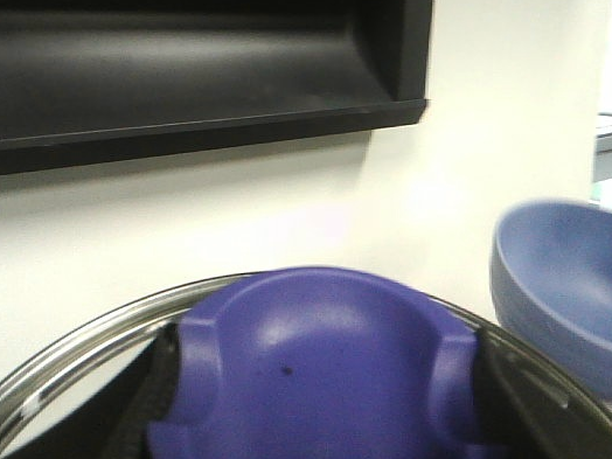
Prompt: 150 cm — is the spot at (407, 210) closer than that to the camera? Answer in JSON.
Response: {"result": true}

